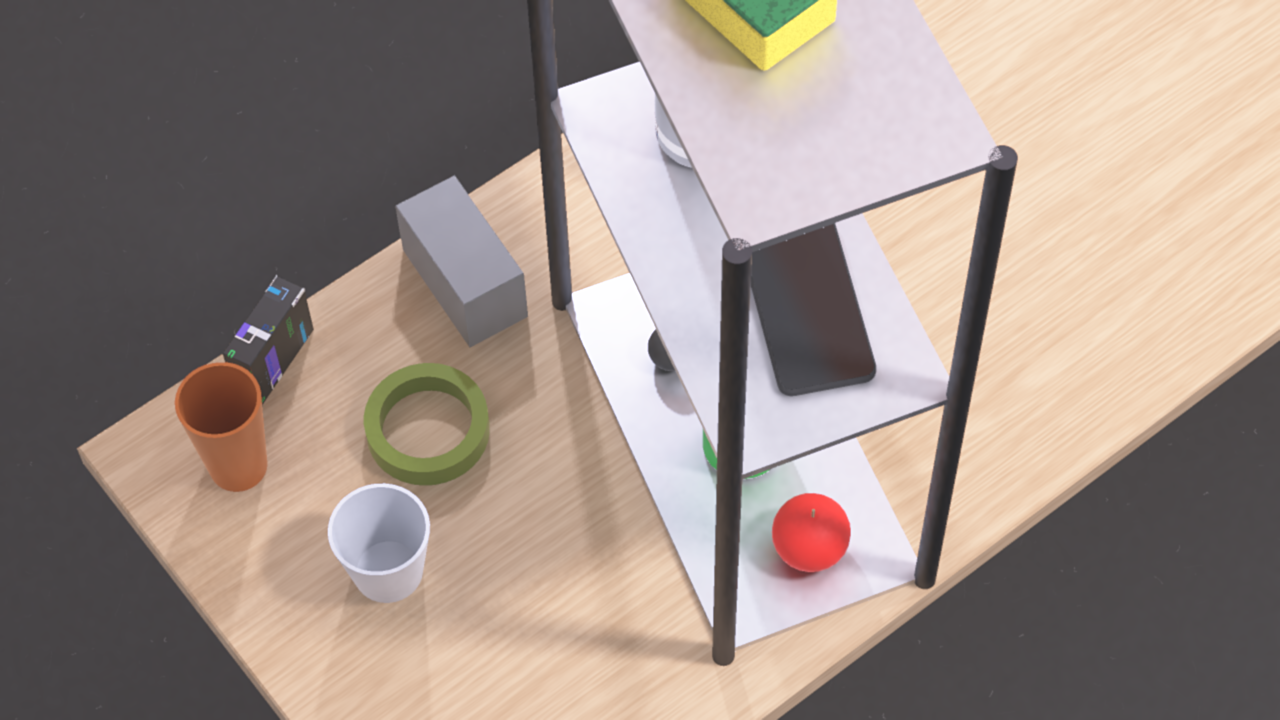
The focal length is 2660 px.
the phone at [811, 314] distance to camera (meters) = 1.89
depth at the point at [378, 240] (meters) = 3.02
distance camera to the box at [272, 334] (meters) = 2.17
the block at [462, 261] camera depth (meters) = 2.20
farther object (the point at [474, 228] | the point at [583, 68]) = point at [583, 68]
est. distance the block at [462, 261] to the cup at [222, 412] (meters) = 0.23
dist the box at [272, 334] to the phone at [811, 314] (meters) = 0.51
